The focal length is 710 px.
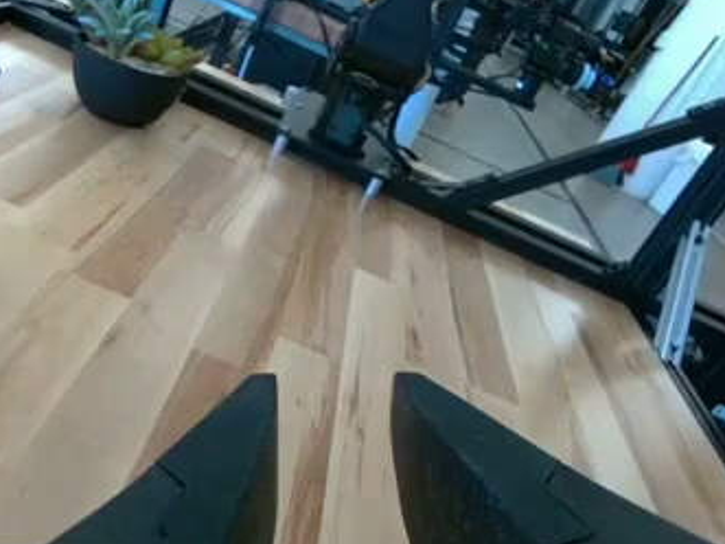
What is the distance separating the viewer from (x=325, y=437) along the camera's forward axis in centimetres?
37.9

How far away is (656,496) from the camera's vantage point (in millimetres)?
488

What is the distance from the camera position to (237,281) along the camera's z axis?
47.6 centimetres

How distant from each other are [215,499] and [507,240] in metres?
0.75

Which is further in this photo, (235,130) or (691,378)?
(691,378)

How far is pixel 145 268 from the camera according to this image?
0.44m

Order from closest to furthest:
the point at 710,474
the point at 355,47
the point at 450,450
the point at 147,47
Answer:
1. the point at 450,450
2. the point at 710,474
3. the point at 147,47
4. the point at 355,47

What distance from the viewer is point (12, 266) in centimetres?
37.6

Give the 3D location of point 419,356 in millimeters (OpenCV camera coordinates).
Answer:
(38, 59, 505)

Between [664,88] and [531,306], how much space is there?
3.88 metres

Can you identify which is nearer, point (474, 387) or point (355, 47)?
point (474, 387)

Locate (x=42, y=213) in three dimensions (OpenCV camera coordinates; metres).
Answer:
(-0.204, -0.037, 0.433)

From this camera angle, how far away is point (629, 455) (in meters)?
0.52

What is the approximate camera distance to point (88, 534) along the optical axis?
0.190 feet

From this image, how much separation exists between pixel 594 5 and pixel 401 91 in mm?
3945

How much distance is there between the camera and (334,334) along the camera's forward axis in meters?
0.47

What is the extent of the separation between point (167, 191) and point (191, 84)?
0.26 m

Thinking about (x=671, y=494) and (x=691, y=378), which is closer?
(x=671, y=494)

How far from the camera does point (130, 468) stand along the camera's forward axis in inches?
11.74

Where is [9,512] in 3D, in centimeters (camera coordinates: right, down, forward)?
(-13.4, 9.1, 25.3)

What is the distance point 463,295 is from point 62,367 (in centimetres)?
38.6

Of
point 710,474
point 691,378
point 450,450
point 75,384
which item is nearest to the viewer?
point 450,450

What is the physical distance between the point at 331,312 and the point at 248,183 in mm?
186
